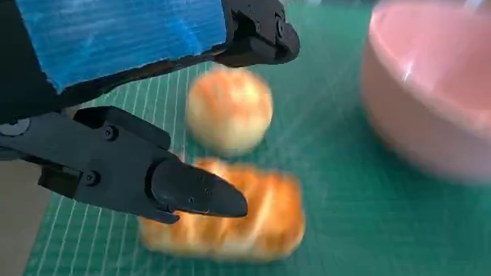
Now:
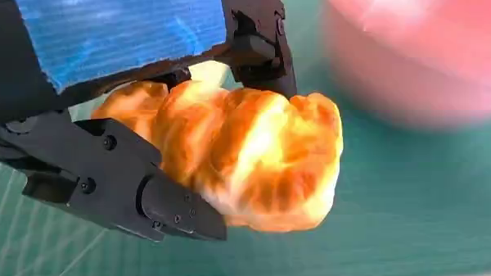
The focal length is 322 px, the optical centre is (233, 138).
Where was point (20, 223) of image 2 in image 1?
[96, 252]
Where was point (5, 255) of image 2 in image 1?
out of view
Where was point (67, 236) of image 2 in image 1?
[138, 267]
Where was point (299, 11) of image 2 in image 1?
[337, 48]
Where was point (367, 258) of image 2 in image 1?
out of view
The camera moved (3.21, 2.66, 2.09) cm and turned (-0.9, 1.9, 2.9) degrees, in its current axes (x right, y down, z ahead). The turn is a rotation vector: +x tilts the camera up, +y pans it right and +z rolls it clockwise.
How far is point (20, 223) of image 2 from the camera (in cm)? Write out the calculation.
Same point in image 1: (96, 252)
Lens distortion: small
Corrected for the turn = (96, 252) rotated by (0.9, -1.9, -2.9) degrees = (90, 255)
Shift in x = 90 - 20 = 70 px
Pixels from centre = 90 - 233 = -143 px
Depth = (focal length * move right - pixels from centre * move ahead) / shift = (322 * 3.21 - (-143) * 2.09) / 70 = (1033.62 - (-298.87)) / 70 = 1332.49 / 70 = 19.0 cm
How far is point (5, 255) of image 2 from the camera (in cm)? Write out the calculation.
Same point in image 1: out of view, so can't triangulate
Depth by eye ~ 17.4 cm
